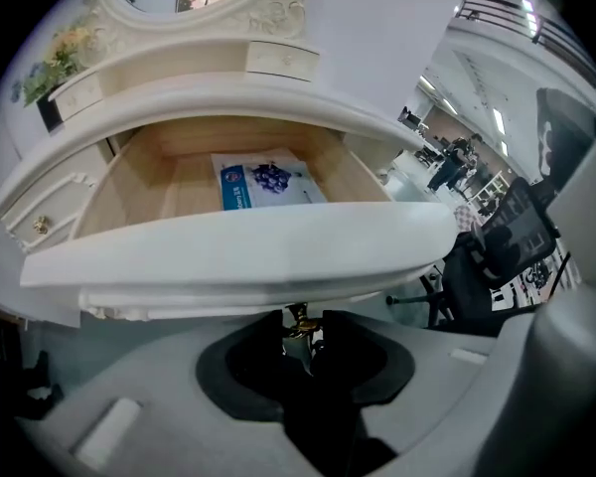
Tell me how far it is between pixel (316,110) and pixel (323,112).
A: 20 mm
B: 43 mm
C: 9 mm
C
distance from camera to pixel (416,321)?
A: 870 mm
B: 522 mm
A
Nearer to camera: pixel (386,156), or pixel (414,323)?
A: pixel (386,156)
B: pixel (414,323)
A
I'd like to know which is nearer the camera: pixel (381,314) or pixel (316,110).
A: pixel (316,110)
B: pixel (381,314)
A
